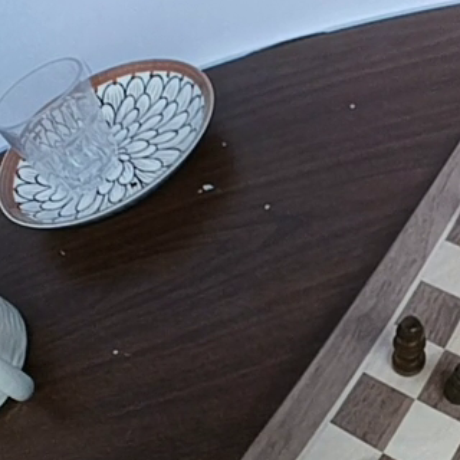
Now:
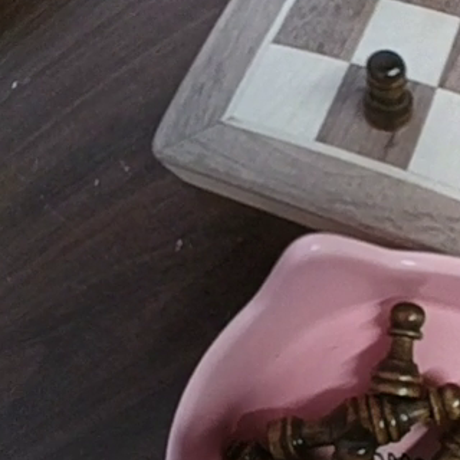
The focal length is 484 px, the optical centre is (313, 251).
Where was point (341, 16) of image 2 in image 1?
[383, 411]
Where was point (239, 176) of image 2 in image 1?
out of view
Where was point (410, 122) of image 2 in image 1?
out of view
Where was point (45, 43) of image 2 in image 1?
[146, 325]
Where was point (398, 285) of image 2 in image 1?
out of view
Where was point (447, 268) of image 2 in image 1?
out of view
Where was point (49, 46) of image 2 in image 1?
[149, 330]
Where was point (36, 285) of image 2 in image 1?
out of view
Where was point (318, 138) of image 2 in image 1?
out of view
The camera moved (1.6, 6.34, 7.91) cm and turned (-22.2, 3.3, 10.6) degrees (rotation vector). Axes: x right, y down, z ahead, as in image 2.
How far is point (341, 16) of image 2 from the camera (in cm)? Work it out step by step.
Same point in image 1: (383, 411)
Lens distortion: too large to triangulate
Depth by eye ≈ 15.6 cm
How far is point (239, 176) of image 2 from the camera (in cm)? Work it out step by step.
Same point in image 1: out of view, so can't triangulate
Depth by eye ≈ 14.9 cm
